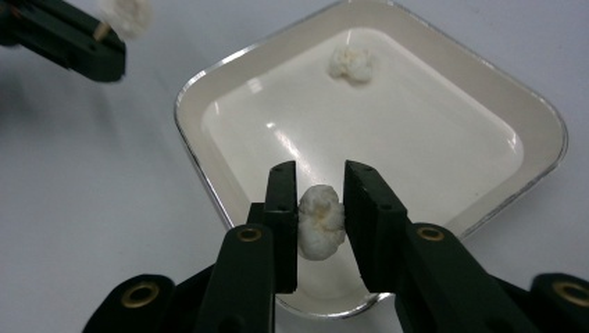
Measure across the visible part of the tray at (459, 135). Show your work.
True size ≈ 18.5 cm
Edge pixels: (175, 109), (564, 125)
Size in pixels = √((564 - 175)² + (125 - 109)²) = 389 px
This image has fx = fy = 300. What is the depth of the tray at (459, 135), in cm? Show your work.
Distance = focal length × true size / size in pixels = 300 × 18.5 / 389 = 14.3 cm
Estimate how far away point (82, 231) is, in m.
0.156
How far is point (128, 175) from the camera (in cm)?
17.0
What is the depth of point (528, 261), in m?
0.122
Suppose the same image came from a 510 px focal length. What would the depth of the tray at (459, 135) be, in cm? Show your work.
Distance = focal length × true size / size in pixels = 510 × 18.5 / 389 = 24.3 cm
